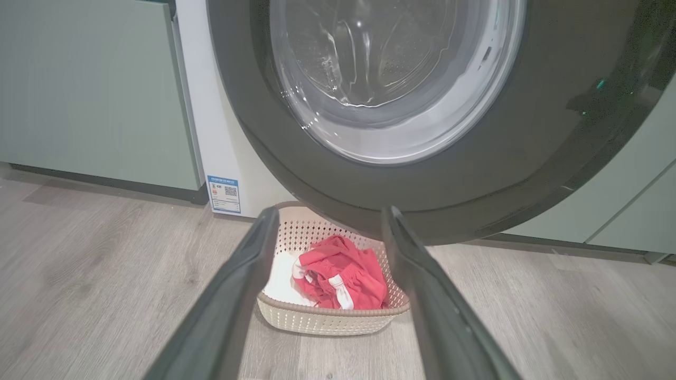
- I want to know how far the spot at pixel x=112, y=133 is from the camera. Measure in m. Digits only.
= 0.523
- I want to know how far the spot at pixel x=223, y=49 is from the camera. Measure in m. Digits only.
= 0.376
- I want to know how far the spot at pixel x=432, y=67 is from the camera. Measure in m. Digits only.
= 0.438
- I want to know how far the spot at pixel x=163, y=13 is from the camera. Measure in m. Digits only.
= 0.385
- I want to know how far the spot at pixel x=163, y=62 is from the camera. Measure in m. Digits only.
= 0.431
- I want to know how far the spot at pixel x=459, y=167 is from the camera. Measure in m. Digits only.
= 0.285
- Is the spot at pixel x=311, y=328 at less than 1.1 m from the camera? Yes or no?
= Yes
